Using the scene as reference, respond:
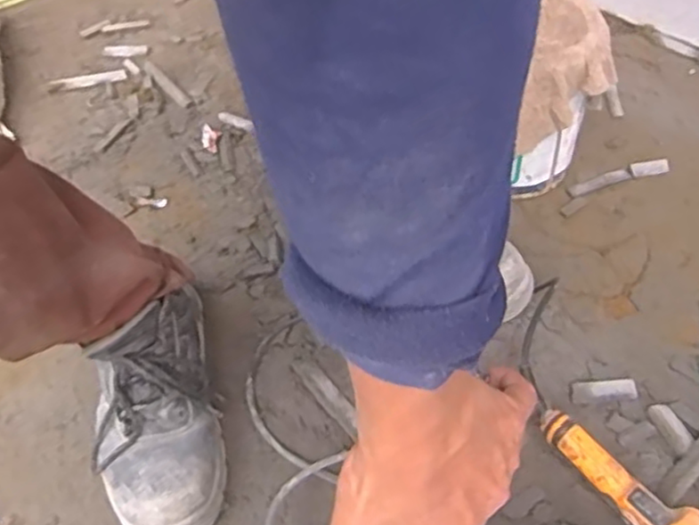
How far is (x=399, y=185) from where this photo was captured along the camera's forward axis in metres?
0.189

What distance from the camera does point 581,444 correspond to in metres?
0.598

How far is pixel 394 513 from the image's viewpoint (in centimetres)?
34.3

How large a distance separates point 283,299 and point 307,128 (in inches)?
24.29

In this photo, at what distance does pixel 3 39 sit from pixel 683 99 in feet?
3.569

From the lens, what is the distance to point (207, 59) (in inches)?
43.59

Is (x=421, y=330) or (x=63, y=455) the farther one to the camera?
(x=63, y=455)

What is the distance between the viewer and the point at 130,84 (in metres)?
1.077

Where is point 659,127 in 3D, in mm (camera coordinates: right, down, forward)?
(437, -191, 930)

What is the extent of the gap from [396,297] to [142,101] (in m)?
0.917

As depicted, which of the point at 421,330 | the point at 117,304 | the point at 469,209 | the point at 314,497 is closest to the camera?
the point at 469,209

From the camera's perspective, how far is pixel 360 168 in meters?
0.190

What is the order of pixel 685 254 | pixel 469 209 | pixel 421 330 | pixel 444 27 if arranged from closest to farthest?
1. pixel 444 27
2. pixel 469 209
3. pixel 421 330
4. pixel 685 254

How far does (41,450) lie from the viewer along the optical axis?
71.8 centimetres

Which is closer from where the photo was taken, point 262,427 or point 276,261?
point 262,427

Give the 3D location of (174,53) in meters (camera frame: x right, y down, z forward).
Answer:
(-0.279, -0.336, 1.132)

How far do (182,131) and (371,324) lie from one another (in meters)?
0.833

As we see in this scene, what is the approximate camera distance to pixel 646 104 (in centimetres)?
96.0

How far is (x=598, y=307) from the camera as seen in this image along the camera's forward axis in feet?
2.475

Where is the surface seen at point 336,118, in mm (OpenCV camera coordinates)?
(-3, -39, 184)

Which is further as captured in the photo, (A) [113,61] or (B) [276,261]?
(A) [113,61]

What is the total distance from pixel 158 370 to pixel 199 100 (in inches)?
20.69

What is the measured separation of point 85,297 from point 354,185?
43.4cm
